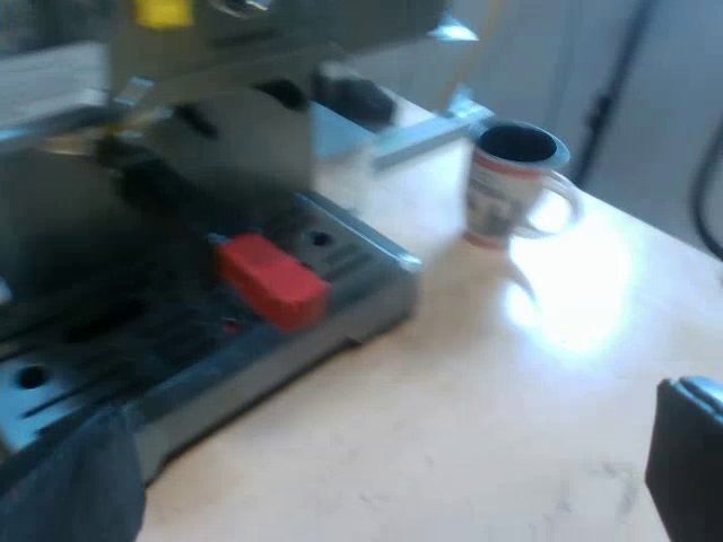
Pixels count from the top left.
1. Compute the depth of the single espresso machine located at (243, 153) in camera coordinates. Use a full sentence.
Measured from the camera, the single espresso machine located at (243, 153) is 50.5 centimetres away.
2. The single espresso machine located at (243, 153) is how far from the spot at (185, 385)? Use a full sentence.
The actual distance between the spot at (185, 385) and the single espresso machine located at (243, 153) is close to 19.1 centimetres.
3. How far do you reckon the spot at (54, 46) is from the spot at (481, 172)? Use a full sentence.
The estimated distance from the spot at (481, 172) to the spot at (54, 46) is 39.3 centimetres.
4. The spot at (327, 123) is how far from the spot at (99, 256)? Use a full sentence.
Going straight from the spot at (99, 256) to the spot at (327, 123) covers 24.0 centimetres.
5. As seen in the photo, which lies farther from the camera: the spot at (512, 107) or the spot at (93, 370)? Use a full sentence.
Given the spot at (512, 107) and the spot at (93, 370), the farther one from the lens is the spot at (512, 107).
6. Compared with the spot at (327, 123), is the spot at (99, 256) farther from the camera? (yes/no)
No.
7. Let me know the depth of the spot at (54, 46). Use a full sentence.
Judging by eye, the spot at (54, 46) is 25.2 centimetres from the camera.
